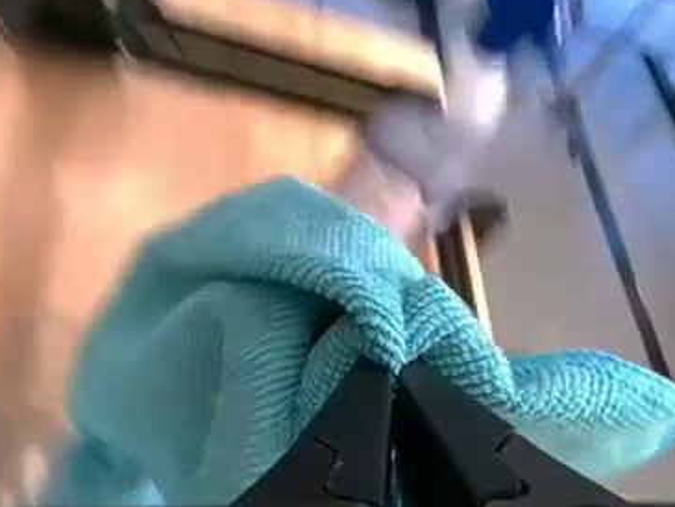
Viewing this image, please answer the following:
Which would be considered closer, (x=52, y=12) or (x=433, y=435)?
(x=433, y=435)

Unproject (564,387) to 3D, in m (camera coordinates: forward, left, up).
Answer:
(0.112, -0.043, -0.025)

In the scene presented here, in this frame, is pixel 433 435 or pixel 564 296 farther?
pixel 564 296

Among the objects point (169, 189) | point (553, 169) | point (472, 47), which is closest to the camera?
point (472, 47)

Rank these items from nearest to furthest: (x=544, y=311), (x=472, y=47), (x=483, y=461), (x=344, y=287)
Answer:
1. (x=483, y=461)
2. (x=344, y=287)
3. (x=472, y=47)
4. (x=544, y=311)

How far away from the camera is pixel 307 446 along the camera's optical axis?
69 mm

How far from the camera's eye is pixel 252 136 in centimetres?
58.0

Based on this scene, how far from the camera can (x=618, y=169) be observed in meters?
2.521

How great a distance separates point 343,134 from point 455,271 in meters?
0.188

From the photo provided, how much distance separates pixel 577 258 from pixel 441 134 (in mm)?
1814

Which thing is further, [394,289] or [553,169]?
[553,169]

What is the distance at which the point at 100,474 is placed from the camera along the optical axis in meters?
0.294

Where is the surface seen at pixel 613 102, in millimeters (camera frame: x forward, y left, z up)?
(2855, -1308, 714)

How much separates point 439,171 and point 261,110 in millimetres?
239

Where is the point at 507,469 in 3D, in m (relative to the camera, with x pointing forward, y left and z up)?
(0.064, -0.019, -0.023)

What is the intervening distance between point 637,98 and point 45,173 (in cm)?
310.7

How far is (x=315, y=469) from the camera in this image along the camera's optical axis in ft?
0.210

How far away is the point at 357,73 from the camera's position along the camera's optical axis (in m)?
0.681

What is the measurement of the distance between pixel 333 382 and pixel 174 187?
432 millimetres

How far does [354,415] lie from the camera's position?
79 millimetres

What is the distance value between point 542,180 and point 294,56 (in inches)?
71.70

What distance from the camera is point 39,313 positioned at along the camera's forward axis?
406 millimetres

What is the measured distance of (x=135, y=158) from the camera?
514mm
